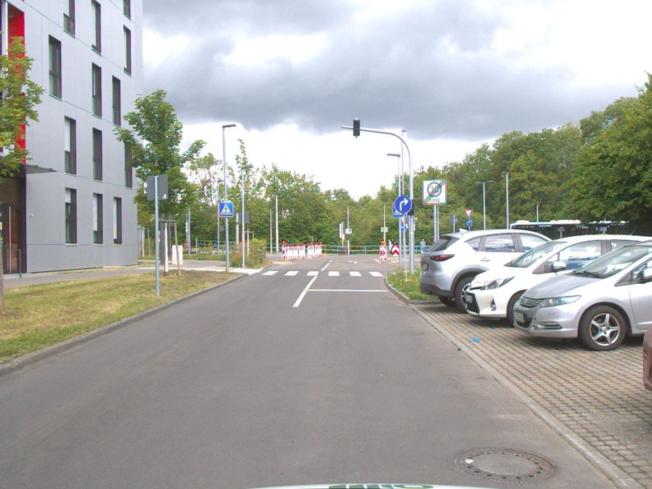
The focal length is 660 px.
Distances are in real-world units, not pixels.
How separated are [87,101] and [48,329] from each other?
2084 centimetres

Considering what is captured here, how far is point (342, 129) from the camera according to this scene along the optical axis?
2595 cm

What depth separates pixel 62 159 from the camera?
88.5 feet

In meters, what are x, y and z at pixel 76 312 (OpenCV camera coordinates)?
(-4.89, 1.27, 13.08)

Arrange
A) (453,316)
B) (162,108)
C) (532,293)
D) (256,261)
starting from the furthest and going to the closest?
(256,261) → (162,108) → (453,316) → (532,293)

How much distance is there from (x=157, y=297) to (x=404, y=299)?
6376 millimetres

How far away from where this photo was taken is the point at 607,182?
901 inches

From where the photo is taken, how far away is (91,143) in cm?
2968

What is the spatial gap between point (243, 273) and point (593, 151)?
1604 cm

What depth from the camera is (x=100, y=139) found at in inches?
1220

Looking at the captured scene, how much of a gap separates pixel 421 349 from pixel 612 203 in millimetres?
16185

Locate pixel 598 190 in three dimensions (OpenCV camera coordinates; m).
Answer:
(9.71, -1.85, 23.20)

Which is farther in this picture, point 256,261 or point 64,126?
point 256,261

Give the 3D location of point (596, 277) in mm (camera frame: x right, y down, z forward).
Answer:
(3709, 436, 8906)

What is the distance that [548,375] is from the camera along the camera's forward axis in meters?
7.23

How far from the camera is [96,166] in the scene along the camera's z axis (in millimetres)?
30949

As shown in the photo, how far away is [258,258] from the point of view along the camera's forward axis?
122ft

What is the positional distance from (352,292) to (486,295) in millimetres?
9035

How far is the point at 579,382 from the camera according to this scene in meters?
6.78

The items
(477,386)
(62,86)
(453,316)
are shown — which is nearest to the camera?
(477,386)

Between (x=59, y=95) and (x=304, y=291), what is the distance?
14.3m

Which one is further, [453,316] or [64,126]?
[64,126]
